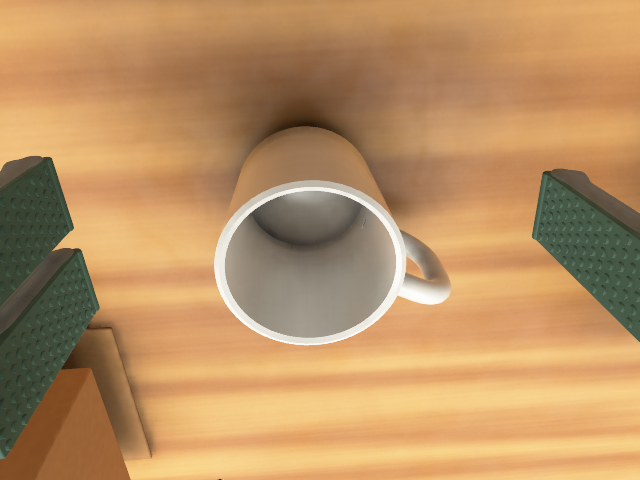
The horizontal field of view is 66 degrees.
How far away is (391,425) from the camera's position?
0.361m

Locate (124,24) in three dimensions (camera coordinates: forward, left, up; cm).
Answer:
(22.7, 9.0, 9.9)

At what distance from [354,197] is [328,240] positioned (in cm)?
10.0

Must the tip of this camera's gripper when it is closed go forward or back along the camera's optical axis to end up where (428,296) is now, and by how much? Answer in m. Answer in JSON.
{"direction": "forward", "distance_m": 0.040}

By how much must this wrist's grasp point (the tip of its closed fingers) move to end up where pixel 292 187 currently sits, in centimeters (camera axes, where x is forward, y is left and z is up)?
(0.1, 0.6, 1.2)

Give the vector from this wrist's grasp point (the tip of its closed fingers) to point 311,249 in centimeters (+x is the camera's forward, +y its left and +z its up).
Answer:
(10.0, 0.1, -1.2)

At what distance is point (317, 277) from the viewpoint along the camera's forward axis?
251 millimetres

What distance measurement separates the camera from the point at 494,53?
0.793 ft

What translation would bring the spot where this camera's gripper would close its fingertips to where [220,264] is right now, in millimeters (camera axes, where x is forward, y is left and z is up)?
(14, 35, -16)

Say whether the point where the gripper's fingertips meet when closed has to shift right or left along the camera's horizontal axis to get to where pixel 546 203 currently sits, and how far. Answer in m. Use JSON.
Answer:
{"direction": "right", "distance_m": 0.082}

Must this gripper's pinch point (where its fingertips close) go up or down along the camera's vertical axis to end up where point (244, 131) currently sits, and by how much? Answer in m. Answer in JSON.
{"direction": "up", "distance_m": 0.049}

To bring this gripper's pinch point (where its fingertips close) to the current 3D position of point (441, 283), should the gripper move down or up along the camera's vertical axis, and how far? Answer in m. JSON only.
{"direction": "down", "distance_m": 0.026}

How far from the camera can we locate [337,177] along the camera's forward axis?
18.4 cm

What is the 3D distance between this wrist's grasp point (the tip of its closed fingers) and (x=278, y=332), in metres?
0.059

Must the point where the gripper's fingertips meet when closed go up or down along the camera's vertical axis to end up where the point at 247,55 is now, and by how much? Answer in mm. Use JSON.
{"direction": "up", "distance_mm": 82}

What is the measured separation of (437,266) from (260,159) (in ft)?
0.325

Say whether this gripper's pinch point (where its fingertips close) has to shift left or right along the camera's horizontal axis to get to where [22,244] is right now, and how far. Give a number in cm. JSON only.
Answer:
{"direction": "left", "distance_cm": 8.1}

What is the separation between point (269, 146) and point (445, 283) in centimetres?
10.4

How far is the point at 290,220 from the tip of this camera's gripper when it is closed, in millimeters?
97

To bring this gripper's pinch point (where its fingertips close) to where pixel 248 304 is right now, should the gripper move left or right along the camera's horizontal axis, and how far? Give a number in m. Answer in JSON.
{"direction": "left", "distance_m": 0.027}
